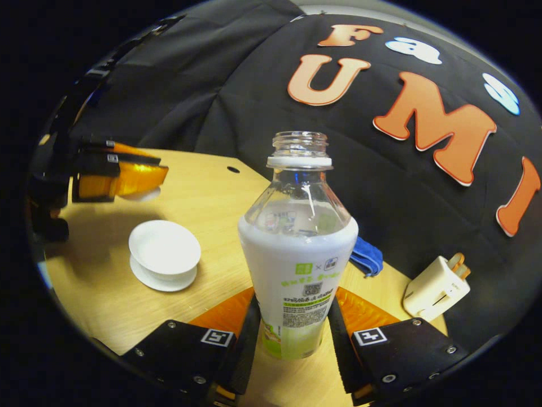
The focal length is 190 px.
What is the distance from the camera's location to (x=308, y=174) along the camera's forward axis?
0.078 meters

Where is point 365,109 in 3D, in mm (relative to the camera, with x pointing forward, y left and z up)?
(389, -252, 301)

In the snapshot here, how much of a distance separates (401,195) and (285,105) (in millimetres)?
480

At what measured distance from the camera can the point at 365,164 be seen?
1.392 feet

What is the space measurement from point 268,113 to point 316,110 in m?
0.179

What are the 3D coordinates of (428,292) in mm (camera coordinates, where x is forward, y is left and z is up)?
(227, -334, -220)

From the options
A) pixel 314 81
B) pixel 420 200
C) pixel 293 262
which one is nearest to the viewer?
pixel 293 262

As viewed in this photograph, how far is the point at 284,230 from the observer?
0.225 ft

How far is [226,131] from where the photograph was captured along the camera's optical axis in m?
0.653

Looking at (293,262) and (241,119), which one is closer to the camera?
(293,262)

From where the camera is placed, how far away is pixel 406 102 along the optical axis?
30.7cm

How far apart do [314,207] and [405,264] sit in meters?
0.537

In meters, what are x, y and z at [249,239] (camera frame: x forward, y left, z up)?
(0.075, 0.009, -0.017)

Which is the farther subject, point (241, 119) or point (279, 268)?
point (241, 119)

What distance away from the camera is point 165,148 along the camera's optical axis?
2.355 ft

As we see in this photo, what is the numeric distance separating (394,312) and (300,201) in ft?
1.325

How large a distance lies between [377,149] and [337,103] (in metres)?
0.201

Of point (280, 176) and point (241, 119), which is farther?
point (241, 119)

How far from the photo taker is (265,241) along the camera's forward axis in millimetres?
69

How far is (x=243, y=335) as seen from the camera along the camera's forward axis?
70 mm

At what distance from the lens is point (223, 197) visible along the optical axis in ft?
1.459

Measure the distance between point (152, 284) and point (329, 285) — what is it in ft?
0.705

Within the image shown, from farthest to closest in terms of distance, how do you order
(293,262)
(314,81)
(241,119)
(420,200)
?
(241,119), (314,81), (420,200), (293,262)
